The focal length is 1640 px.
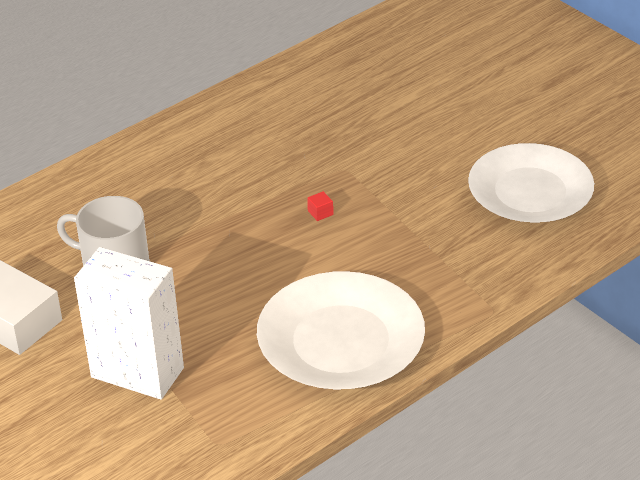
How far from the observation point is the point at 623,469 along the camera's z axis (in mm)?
2721

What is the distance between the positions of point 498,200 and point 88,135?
137.5cm

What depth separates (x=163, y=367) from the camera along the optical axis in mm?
2015

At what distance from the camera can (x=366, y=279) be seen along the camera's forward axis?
2162 mm

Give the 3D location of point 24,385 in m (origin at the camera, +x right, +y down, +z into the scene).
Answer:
(-0.372, 0.183, 2.062)

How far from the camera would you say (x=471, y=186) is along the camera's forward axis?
230.5 centimetres

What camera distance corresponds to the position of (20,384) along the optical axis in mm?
2063

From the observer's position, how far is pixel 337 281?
2.165m

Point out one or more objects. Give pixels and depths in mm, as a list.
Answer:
- plate (531, 182): 2330 mm
- block (320, 206): 2269 mm

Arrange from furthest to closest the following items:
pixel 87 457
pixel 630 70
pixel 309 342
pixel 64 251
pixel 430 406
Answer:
pixel 430 406 → pixel 630 70 → pixel 64 251 → pixel 309 342 → pixel 87 457

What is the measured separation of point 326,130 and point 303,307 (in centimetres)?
39.2

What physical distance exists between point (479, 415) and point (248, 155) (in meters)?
0.709

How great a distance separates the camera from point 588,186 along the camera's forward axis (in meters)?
2.300

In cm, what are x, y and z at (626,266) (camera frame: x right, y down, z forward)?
(53.7, 4.6, 286.6)

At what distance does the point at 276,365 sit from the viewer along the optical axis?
204.5 centimetres

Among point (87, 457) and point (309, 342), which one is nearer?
point (87, 457)

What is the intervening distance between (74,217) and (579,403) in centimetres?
105.8

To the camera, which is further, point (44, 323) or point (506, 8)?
point (506, 8)
